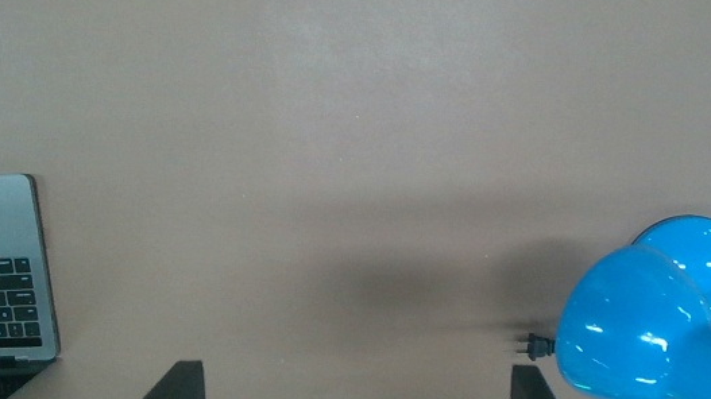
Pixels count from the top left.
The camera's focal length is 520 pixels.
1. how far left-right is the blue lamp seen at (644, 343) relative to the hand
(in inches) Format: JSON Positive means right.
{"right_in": 6.6}
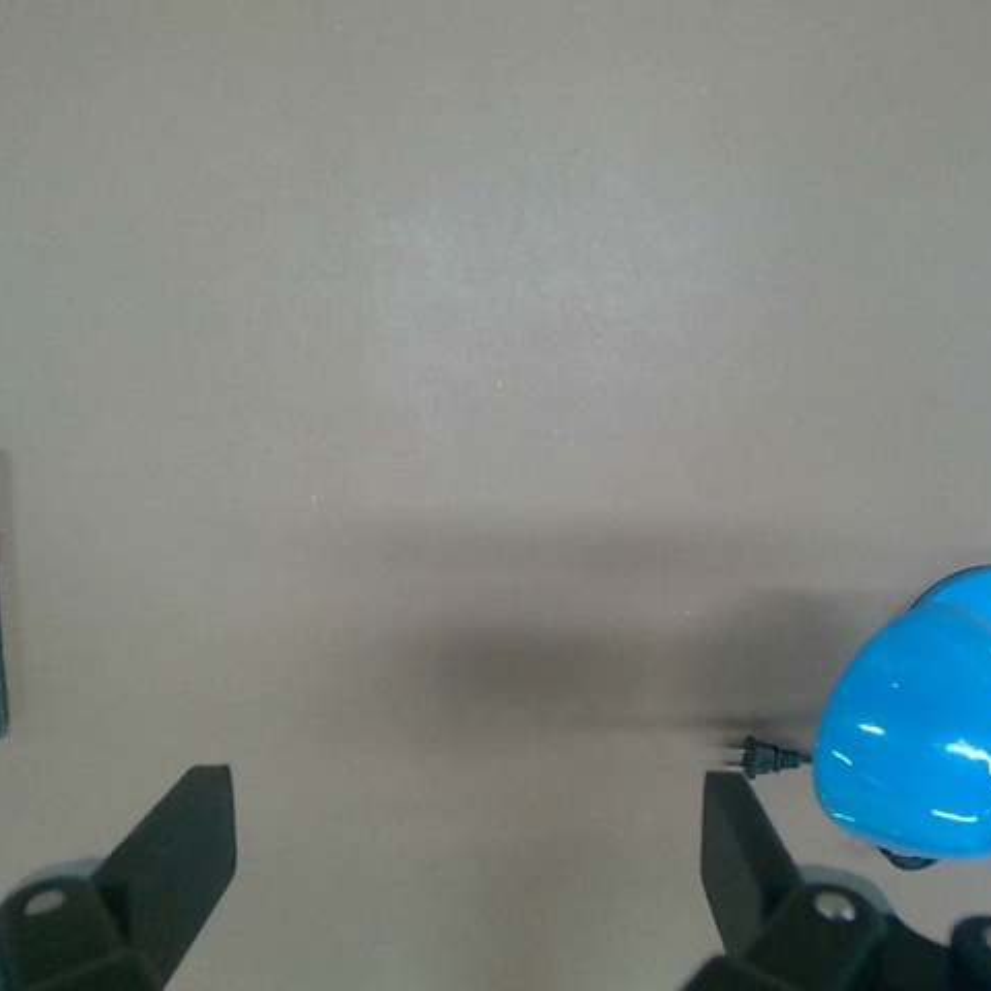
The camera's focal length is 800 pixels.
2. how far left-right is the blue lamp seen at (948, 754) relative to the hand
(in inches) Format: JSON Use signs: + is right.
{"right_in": 7.0}
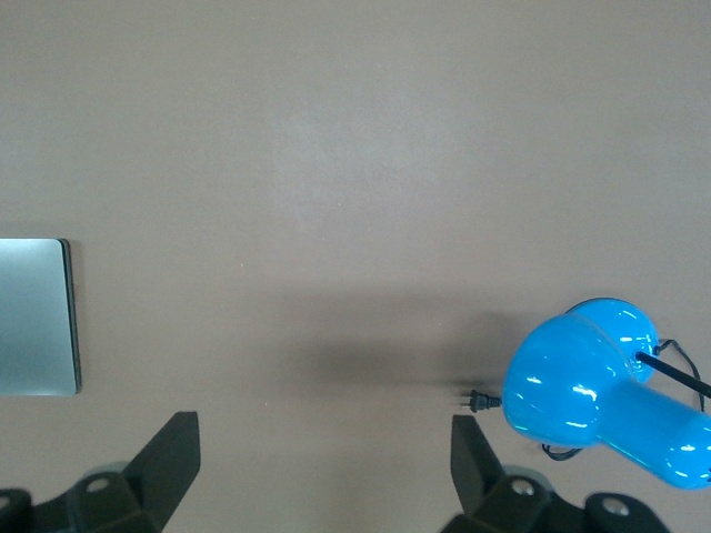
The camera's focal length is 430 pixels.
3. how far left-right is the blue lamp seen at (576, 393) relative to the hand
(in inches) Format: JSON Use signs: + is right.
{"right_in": 6.9}
